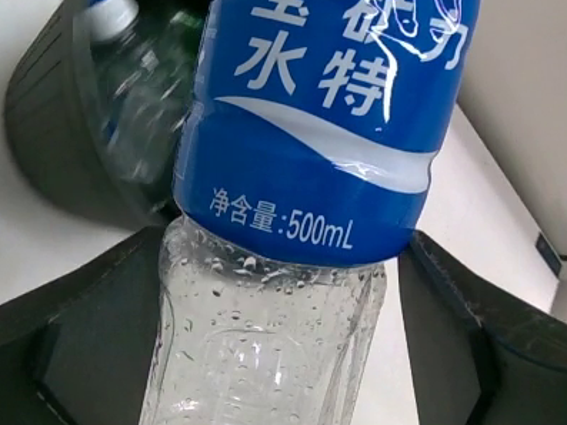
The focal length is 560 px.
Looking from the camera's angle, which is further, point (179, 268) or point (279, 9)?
point (179, 268)

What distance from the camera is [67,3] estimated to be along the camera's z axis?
235 mm

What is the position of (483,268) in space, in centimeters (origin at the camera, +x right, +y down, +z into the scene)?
(31.8, 8.9, 88.6)

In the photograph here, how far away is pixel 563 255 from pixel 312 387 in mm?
1055

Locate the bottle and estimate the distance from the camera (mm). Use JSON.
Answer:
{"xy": [329, 101], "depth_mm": 112}

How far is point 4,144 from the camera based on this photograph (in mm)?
461

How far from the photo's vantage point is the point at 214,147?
120 millimetres

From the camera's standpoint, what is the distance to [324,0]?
0.108m

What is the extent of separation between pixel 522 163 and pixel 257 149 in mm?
878

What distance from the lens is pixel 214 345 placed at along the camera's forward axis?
137 millimetres

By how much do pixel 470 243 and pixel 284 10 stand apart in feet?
2.666

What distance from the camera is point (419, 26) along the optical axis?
111 mm

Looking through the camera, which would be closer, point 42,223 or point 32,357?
point 32,357

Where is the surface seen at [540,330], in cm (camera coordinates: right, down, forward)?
(3.8, 1.7, 8.2)

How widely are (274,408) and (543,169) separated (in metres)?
0.857

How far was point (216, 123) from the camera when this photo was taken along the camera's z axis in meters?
0.121

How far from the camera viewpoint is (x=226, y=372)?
13.8 cm

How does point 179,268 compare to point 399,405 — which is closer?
point 179,268
